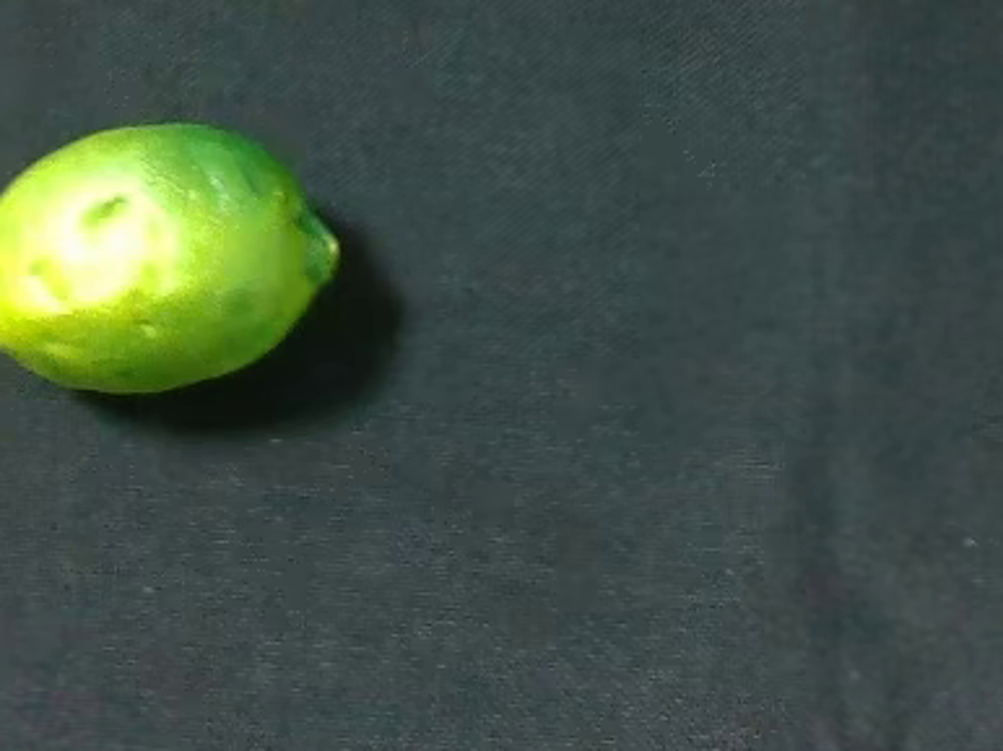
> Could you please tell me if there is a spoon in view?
No, there is no spoon in view.
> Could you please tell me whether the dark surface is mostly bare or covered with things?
The dark surface is mostly bare.
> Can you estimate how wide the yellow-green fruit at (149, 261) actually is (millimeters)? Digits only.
74
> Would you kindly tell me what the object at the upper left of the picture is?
A green lime or lemon
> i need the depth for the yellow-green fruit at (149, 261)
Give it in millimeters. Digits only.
359
